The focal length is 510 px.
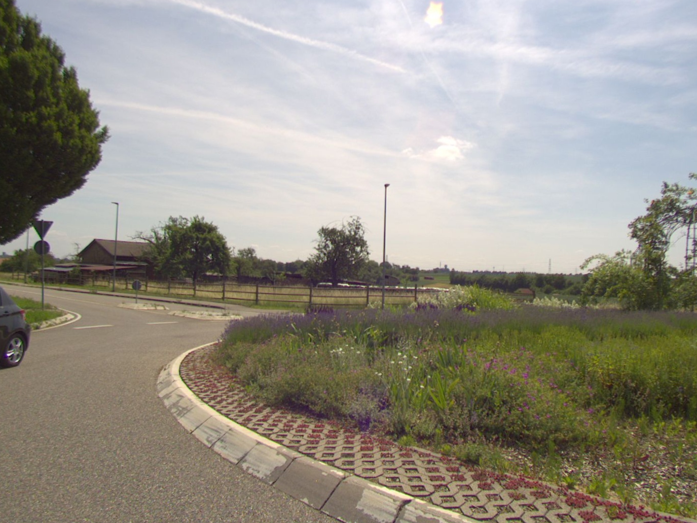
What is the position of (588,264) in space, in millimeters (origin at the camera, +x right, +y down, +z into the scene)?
(5488, 60, 11672)

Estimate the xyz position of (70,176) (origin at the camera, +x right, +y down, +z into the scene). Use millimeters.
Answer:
(-9828, -2896, 17669)

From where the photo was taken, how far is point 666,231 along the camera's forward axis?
1092cm

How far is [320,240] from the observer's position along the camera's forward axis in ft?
169

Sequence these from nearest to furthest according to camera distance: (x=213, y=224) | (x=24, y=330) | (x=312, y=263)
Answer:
(x=24, y=330) < (x=312, y=263) < (x=213, y=224)

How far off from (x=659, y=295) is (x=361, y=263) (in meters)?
42.2

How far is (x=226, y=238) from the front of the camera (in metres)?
57.3

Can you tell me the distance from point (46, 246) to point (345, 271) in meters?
34.1

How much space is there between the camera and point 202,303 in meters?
37.1

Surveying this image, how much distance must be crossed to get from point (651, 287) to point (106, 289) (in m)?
50.1

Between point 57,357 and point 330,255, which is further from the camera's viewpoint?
point 330,255

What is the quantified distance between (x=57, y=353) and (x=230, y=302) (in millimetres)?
25501

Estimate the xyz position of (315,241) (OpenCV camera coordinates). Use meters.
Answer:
(-3.54, -2.04, 53.17)

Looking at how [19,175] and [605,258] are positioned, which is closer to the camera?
[605,258]

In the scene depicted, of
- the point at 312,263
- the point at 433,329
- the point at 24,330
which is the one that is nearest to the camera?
the point at 433,329

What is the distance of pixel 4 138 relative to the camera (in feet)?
49.5

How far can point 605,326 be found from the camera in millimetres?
6714

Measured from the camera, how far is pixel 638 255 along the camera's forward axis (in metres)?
11.1

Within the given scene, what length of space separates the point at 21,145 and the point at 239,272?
171 ft

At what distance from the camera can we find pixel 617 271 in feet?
31.8

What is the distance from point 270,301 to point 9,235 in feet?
62.5

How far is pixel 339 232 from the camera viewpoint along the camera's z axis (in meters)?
51.2

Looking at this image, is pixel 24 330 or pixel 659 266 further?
pixel 659 266
